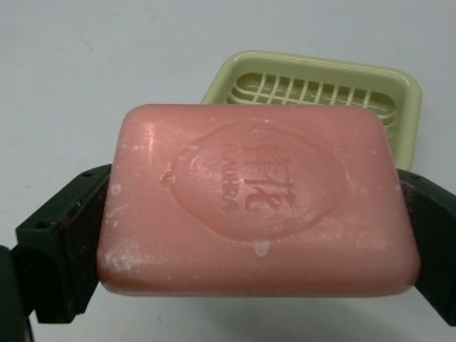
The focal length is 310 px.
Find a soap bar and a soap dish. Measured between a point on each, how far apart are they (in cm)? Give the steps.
Soap bar: pixel (255, 204), depth: about 7.3 cm
Soap dish: pixel (261, 77), depth: about 21.9 cm
Difference across the image: about 7.7 cm
Depth difference = 21.9 - 7.3 = 14.6 cm
Distance = sqrt(difference across the image^2 + depth difference^2) = sqrt(7.7^2 + 14.6^2) = 16.5 cm
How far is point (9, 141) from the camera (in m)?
0.254
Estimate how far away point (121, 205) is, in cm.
7.4
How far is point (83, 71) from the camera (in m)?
0.286
